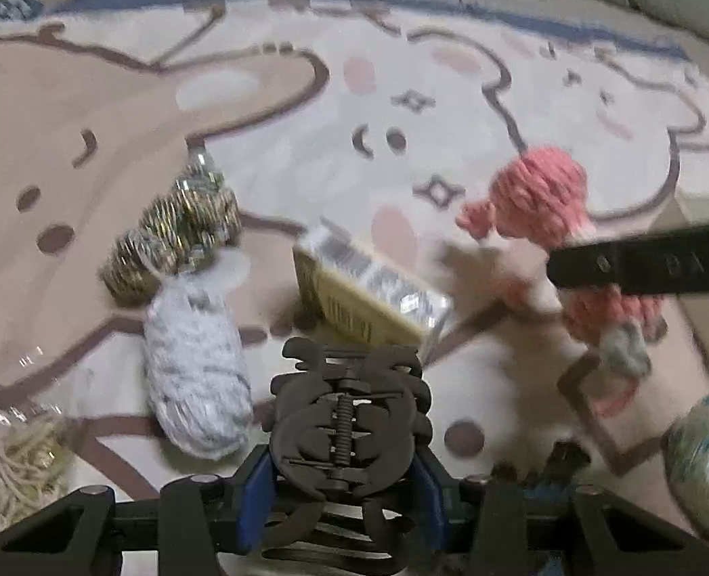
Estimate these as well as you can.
How far from the camera would you say the surface at (600, 470) is? Answer: 0.237 m
Please estimate how far the surface at (600, 470) lies from the surface at (367, 507). Answer: 0.178 m
how far away is the surface at (337, 24) from the camera in this shot Answer: 0.432 m
What depth would a depth sensor at the camera report for the surface at (367, 507)? Answer: 0.123 m
What's the distance from my viewpoint to the surface at (95, 120)? Answer: 0.336 m
